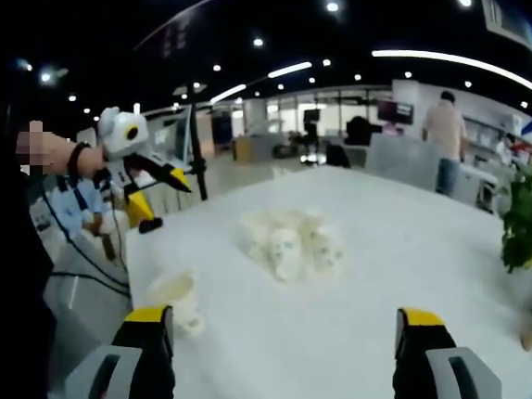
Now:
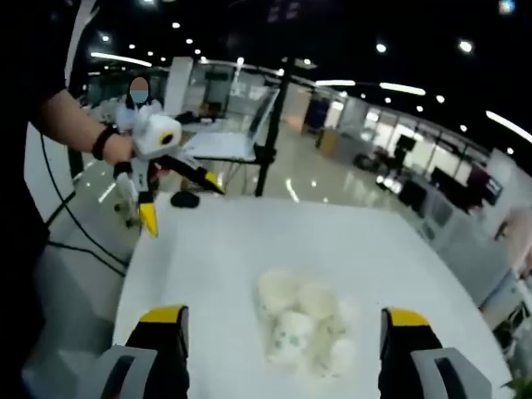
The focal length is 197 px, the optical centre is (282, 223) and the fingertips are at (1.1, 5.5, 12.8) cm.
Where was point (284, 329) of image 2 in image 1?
[278, 243]
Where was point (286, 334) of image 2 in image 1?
[281, 244]
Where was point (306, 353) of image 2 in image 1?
[304, 253]
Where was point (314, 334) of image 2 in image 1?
[301, 237]
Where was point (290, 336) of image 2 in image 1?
[284, 243]
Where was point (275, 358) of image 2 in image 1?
[280, 269]
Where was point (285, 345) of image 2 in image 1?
[283, 252]
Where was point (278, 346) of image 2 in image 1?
[279, 256]
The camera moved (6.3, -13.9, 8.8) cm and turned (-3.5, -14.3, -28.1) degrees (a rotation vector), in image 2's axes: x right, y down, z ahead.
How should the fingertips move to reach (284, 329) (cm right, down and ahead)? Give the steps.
Same point in image 1: (278, 243)
Lens distortion: too large to triangulate
Estimated depth ≈ 28.6 cm
Right of the camera ≈ 0.2 cm
Down from the camera ≈ 17.2 cm
From the fingertips = (right, down, depth) - fingertips = (0.2, 17.2, 28.6) - (1.1, 5.5, 12.8) = (-0.9, 11.7, 15.8) cm
Between the fingers? no
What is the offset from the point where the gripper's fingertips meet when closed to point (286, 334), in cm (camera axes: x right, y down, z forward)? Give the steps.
Same point in image 1: (281, 244)
Lens distortion: too large to triangulate
Estimated depth ≈ 27.9 cm
Right of the camera ≈ 0.6 cm
Down from the camera ≈ 17.8 cm
From the fingertips = (right, down, depth) - fingertips = (0.6, 17.8, 27.9) - (1.1, 5.5, 12.8) = (-0.5, 12.3, 15.1) cm
Between the fingers? no
